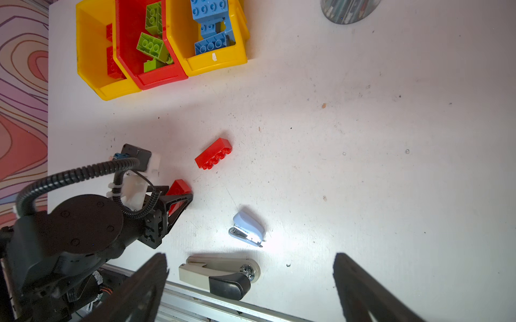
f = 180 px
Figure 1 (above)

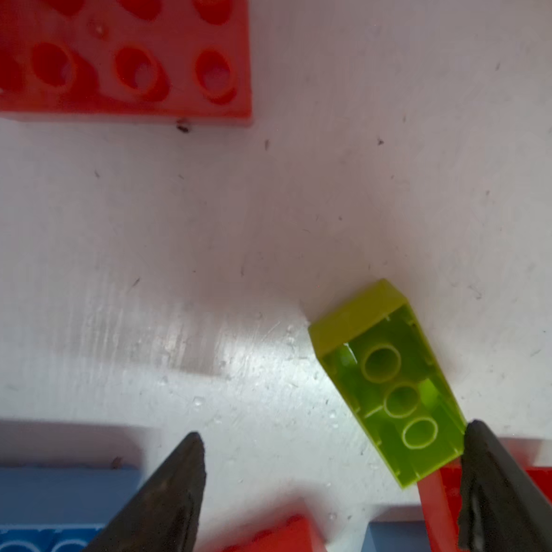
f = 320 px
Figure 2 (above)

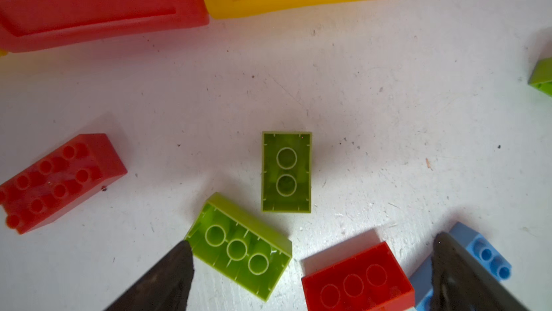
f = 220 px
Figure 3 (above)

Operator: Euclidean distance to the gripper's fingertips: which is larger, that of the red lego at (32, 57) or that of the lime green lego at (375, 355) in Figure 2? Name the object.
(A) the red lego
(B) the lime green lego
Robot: A
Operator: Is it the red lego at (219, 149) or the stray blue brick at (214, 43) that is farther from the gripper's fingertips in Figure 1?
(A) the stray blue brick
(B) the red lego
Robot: A
